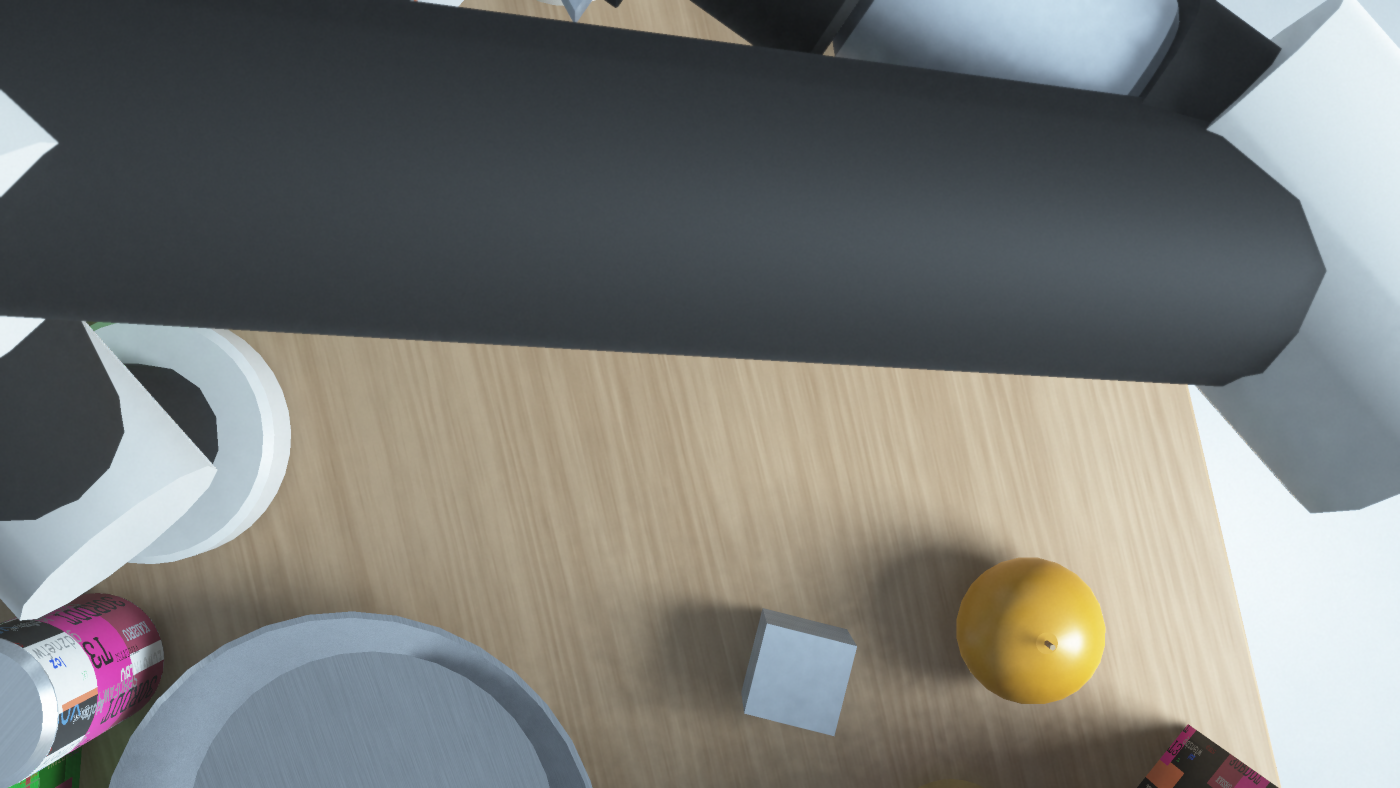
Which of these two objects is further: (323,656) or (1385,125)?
(323,656)

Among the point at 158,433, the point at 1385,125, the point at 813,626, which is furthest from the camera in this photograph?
the point at 813,626

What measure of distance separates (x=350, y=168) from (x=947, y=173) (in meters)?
0.123

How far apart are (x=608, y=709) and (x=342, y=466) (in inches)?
7.14

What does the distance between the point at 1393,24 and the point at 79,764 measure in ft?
4.385

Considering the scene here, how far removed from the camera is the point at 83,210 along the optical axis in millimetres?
243

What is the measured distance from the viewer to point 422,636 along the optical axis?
65.2cm

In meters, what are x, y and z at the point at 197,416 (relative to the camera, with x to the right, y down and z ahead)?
(-0.231, 0.010, 0.629)

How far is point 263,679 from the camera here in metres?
0.679

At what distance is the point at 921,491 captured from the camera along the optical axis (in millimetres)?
687

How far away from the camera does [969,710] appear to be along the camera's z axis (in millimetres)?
688

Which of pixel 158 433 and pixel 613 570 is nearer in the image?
pixel 158 433

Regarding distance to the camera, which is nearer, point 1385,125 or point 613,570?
point 1385,125

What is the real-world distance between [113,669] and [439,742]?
15.8 cm

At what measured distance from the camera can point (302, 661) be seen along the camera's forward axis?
0.681 metres

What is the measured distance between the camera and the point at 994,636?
630mm

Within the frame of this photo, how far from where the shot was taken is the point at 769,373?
2.252ft

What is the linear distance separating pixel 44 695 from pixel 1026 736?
0.456m

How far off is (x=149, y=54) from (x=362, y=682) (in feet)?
1.610

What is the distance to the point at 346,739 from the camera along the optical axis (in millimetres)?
684

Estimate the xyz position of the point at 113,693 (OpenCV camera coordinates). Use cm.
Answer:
(-26.8, 13.7, 62.5)

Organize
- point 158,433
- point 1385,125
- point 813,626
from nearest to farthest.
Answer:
point 1385,125
point 158,433
point 813,626

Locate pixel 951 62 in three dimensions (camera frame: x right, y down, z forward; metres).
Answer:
(0.062, -0.081, 0.335)
